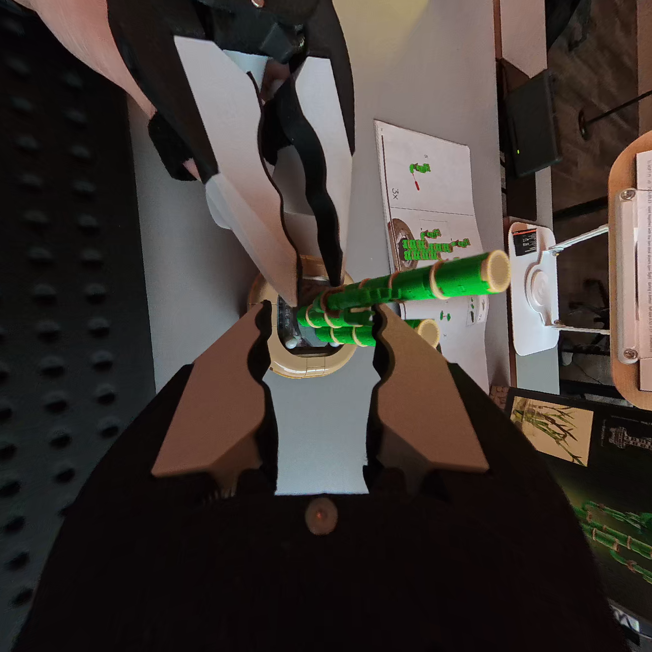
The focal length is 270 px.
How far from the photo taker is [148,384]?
193 mm

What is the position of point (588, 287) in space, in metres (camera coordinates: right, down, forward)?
(2.309, -0.336, 2.405)

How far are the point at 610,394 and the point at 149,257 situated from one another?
219.1cm

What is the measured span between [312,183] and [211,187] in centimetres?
5.2

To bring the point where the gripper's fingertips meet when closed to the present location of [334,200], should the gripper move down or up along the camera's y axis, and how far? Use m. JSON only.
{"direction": "up", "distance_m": 0.048}

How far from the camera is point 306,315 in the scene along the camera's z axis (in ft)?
0.625

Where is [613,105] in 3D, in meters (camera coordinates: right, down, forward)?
(2.817, -2.165, 2.681)

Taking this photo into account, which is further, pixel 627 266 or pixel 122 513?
pixel 627 266

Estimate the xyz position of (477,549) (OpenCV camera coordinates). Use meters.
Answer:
(0.026, 0.038, 0.046)

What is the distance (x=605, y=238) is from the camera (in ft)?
8.604

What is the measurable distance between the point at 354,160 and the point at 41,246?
0.278 meters

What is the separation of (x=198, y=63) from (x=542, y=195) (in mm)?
634

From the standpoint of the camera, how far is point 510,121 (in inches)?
17.56

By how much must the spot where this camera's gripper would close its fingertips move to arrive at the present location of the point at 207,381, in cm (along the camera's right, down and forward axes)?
(-3.5, 3.0, -6.8)

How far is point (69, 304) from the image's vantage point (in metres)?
0.168

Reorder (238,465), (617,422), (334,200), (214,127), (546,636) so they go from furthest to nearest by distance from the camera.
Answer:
(617,422) > (334,200) > (214,127) > (238,465) > (546,636)

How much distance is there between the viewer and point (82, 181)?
17.1 cm

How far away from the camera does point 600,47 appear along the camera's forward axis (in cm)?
253.2

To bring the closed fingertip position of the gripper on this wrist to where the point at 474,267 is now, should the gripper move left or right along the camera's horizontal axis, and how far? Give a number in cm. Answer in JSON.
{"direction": "right", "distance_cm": 5.8}

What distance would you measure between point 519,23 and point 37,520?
0.866m

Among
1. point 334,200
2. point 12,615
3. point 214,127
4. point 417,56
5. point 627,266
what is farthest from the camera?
point 417,56

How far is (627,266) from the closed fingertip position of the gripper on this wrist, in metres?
0.407

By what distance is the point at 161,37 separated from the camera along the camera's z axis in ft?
0.283

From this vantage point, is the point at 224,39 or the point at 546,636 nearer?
the point at 546,636

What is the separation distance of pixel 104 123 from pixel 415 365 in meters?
0.243

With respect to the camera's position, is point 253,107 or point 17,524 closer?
point 253,107

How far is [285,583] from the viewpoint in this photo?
42mm
